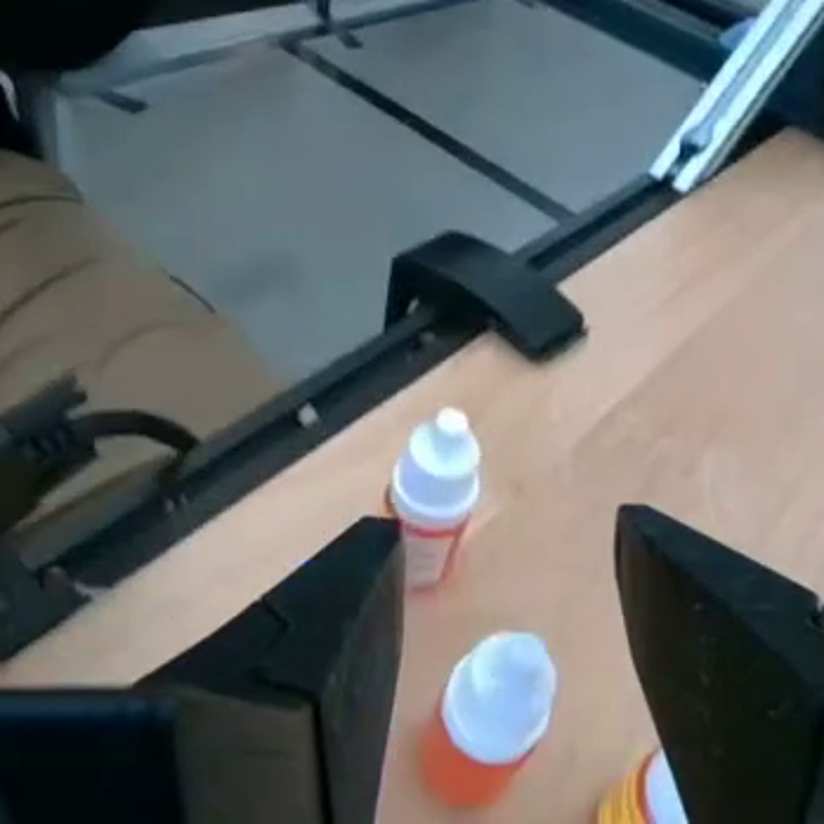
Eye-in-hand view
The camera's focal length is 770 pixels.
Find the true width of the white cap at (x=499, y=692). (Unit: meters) 0.018m.
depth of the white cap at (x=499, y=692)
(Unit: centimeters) 11.8cm.
